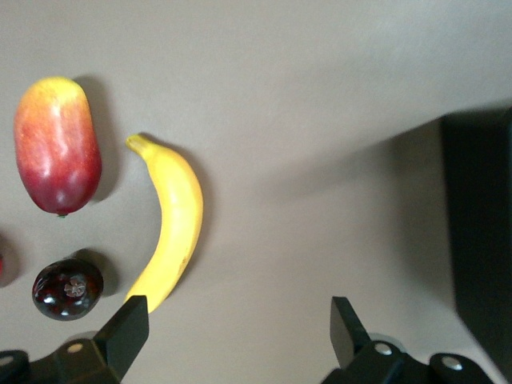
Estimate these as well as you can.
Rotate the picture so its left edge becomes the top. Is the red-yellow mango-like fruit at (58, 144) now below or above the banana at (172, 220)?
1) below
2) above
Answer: 2
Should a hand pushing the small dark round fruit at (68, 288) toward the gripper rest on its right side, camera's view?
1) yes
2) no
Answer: 2
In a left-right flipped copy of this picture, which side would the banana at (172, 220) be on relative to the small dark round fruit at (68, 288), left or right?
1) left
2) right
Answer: 1
